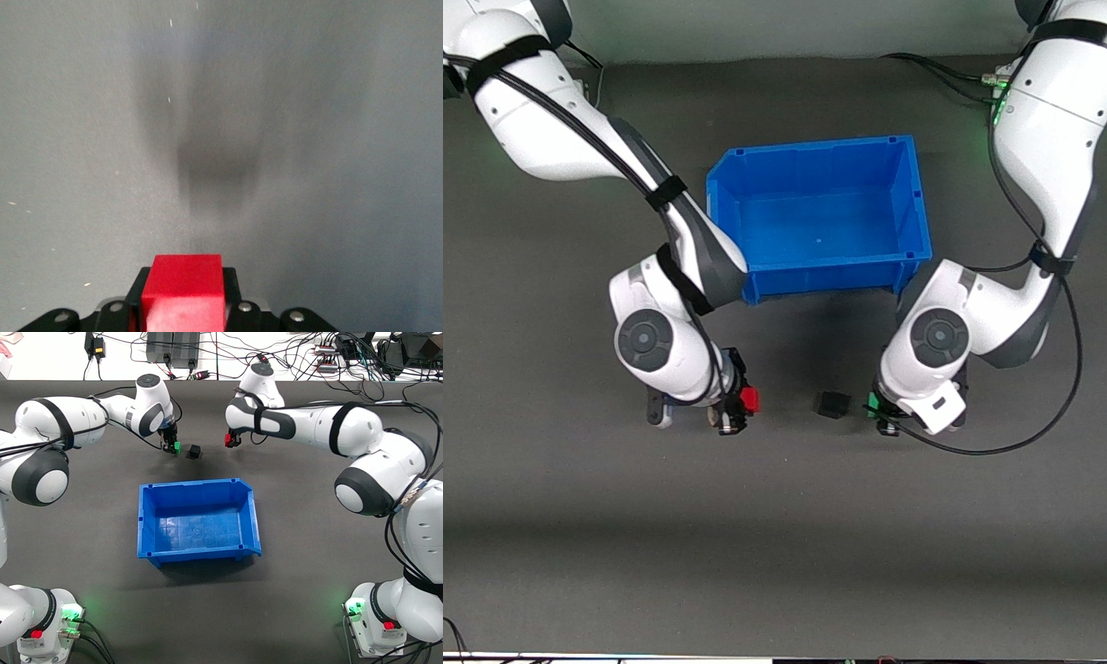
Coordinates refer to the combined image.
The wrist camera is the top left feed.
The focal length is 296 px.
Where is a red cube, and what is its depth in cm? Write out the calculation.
Location: (182, 314)
Edges: (141, 308), (225, 308)
Apparent size = 225 - 141 = 84 px
Physical size ≈ 3.3 cm
Depth = focal length × physical size / apparent size = 296 × 3.3 / 84 = 11.6 cm
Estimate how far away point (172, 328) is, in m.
0.117
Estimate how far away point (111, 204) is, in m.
0.209
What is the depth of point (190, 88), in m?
0.178
